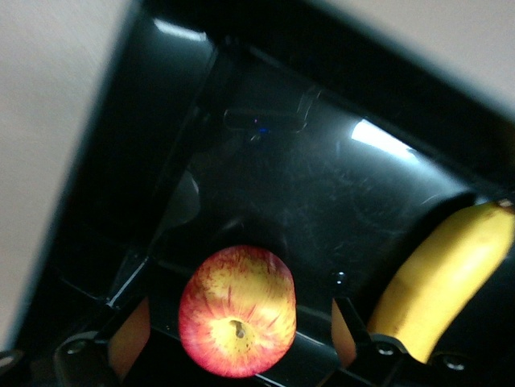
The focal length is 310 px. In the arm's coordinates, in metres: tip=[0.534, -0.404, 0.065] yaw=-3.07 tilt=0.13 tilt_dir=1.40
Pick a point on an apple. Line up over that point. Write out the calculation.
Apple: at (236, 308)
Where the gripper would land: (240, 313)
Error right in the image ≈ -0.002 m
Error up in the image ≈ 0.002 m
Image right, in the arm's axes = (cos(yaw), sin(yaw)) = (cos(-3.07), sin(-3.07)) = (-0.997, -0.072)
Image up, in the arm's axes = (-sin(yaw), cos(yaw)) = (0.072, -0.997)
Move = error right * image right + error up * image up = -0.002 * (-0.997, -0.072) + 0.002 * (0.072, -0.997) = (0.002, -0.002) m
New position = tip + move = (0.534, -0.404) + (0.002, -0.002) = (0.536, -0.406) m
Distance to move = sqrt(0.002^2 + (-0.002)^2) = 0.003 m
Lined up already (within 0.02 m)? 0.003 < 0.02, so yes
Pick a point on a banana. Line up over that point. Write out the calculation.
Banana: at (459, 257)
Where the gripper would land: (240, 313)
Error right in the image ≈ 0.131 m
Error up in the image ≈ 0.017 m
Image right, in the arm's axes = (cos(yaw), sin(yaw)) = (cos(-3.07), sin(-3.07)) = (-0.997, -0.072)
Image up, in the arm's axes = (-sin(yaw), cos(yaw)) = (0.072, -0.997)
Move = error right * image right + error up * image up = 0.131 * (-0.997, -0.072) + 0.017 * (0.072, -0.997) = (-0.129, -0.026) m
New position = tip + move = (0.534, -0.404) + (-0.129, -0.026) = (0.405, -0.430) m
Distance to move = sqrt((-0.129)^2 + (-0.026)^2) = 0.132 m
Lined up already (within 0.02 m)? 0.132 >= 0.02, so no
